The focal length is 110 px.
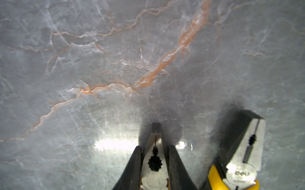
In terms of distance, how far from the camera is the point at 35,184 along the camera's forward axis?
127 millimetres

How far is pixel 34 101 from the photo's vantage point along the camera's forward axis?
0.313 feet

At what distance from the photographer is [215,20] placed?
0.068m

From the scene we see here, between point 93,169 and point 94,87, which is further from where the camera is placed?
point 93,169

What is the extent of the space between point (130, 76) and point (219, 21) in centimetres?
7.0

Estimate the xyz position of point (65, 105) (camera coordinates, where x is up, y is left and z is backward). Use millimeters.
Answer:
(-11, 77, -94)

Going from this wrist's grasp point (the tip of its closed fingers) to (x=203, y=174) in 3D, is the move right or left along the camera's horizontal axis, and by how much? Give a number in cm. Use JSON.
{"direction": "right", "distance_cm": 4.7}

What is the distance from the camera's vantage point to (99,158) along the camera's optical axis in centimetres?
10.7

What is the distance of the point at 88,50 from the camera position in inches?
3.13

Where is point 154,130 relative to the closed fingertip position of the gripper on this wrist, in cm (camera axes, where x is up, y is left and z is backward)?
(2.3, 0.0, 1.2)

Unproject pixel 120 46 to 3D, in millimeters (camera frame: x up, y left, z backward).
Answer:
(31, 23, -77)

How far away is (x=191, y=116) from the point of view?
3.42 inches

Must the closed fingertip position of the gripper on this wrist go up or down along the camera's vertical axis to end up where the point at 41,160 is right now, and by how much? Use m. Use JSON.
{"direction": "down", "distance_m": 0.019}

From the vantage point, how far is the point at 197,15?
0.224ft

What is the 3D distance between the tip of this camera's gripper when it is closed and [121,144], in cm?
3.1

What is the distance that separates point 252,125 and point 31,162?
8.26 inches

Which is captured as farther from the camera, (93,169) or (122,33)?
(93,169)

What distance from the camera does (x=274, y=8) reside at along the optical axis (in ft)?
0.210

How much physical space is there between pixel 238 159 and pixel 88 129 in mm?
123

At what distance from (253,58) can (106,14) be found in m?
0.103

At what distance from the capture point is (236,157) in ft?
0.246

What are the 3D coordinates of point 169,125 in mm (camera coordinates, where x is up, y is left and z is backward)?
(-26, -14, -91)

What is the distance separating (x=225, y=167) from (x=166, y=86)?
0.239ft

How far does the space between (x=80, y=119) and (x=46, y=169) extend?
80 mm
